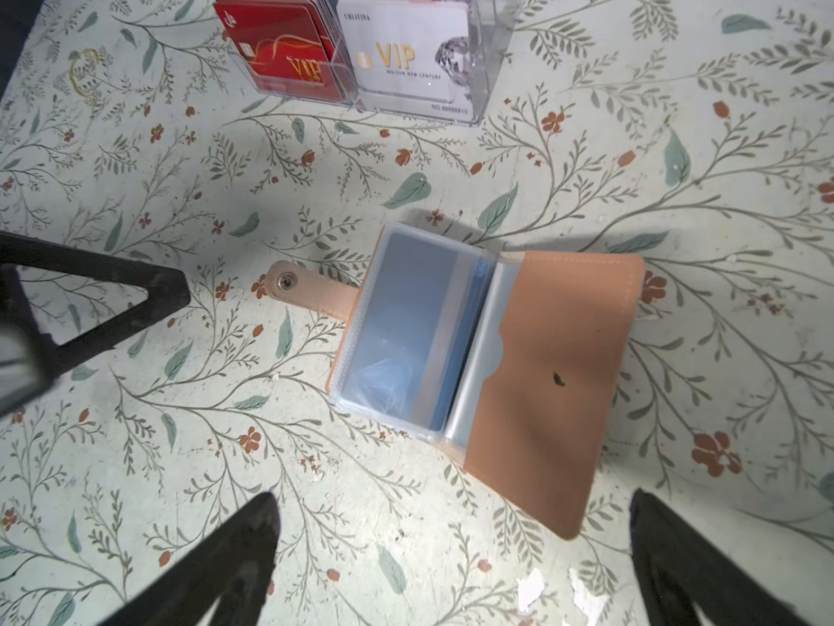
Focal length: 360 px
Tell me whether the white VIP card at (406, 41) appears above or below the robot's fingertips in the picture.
above
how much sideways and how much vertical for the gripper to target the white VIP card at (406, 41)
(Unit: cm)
left by 2.5cm / up by 12.4cm
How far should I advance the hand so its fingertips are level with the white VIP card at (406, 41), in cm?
around 18.6cm
